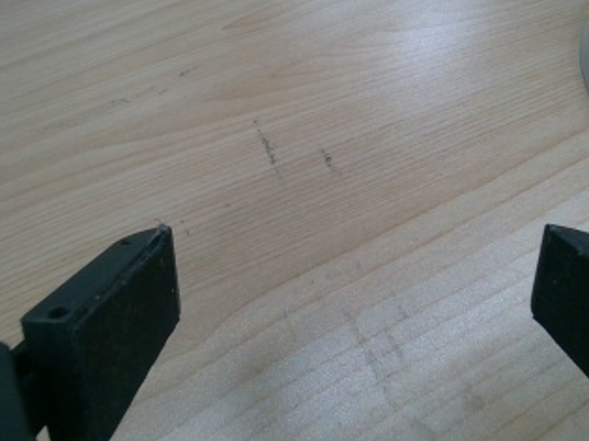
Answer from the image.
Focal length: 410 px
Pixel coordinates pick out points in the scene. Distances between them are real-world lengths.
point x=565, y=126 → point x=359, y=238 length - 9.7 cm
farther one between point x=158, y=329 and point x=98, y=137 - point x=98, y=137
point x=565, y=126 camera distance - 15.9 cm
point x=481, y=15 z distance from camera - 20.3 cm
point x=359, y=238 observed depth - 14.8 cm
